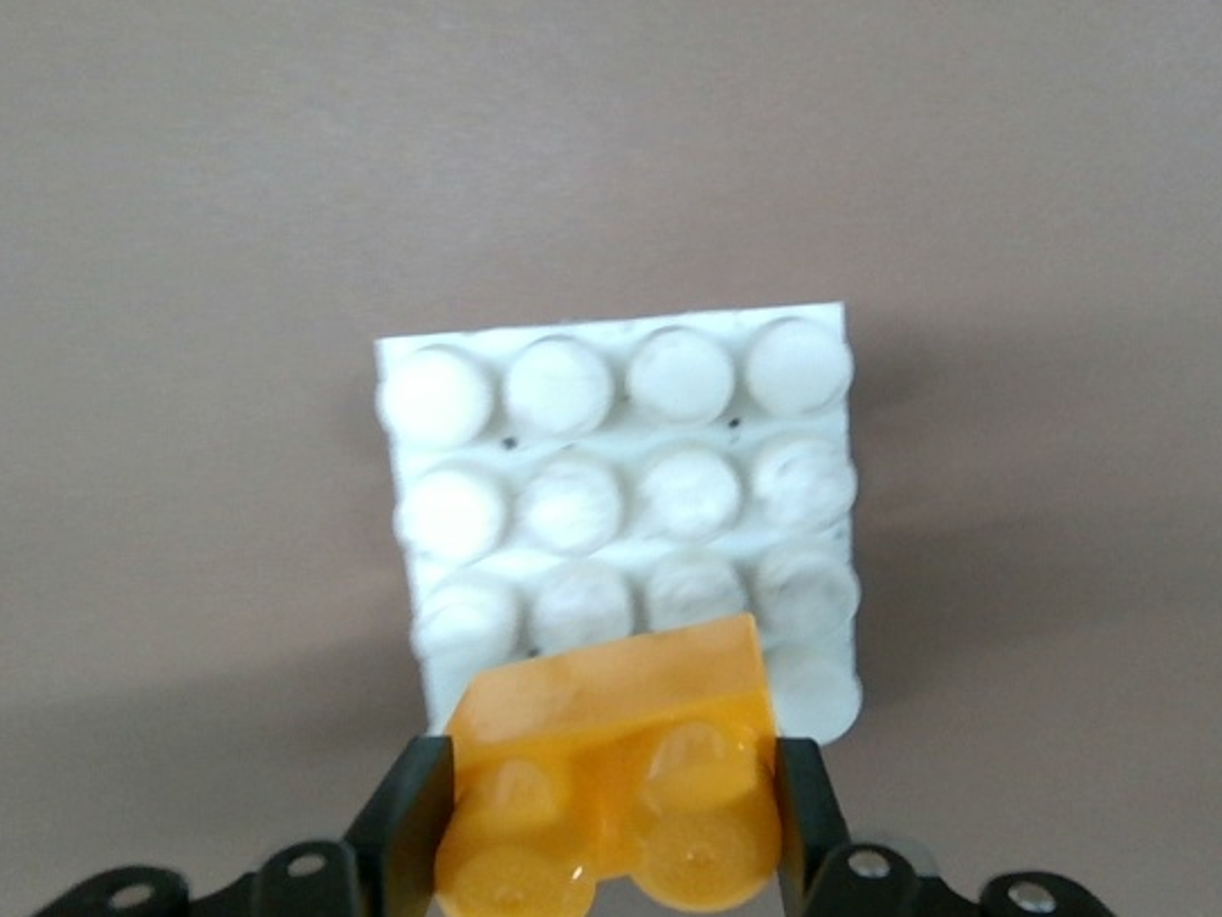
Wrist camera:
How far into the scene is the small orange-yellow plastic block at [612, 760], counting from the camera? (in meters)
Maybe 0.143 meters.
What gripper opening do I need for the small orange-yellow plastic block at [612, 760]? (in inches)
About 2.1 inches, judging by the image.
